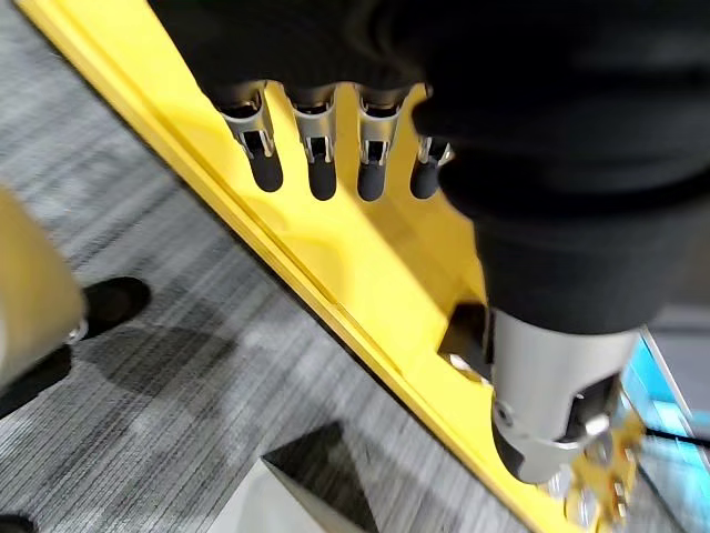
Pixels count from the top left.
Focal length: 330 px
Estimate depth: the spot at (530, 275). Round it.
~8cm
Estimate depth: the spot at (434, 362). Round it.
~55cm
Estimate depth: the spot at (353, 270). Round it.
~48cm
